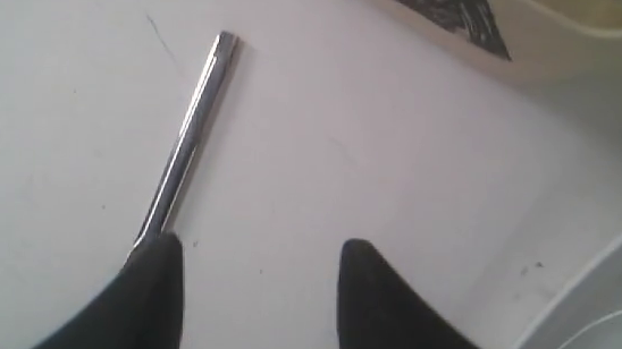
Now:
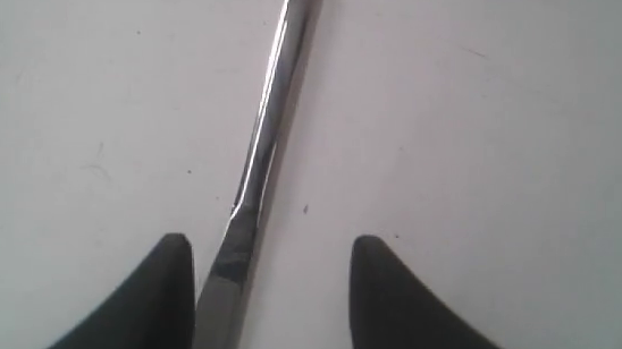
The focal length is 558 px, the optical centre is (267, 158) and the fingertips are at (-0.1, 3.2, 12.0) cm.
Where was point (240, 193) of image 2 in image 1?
[144, 226]
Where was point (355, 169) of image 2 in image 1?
[241, 216]
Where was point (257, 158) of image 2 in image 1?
[162, 200]
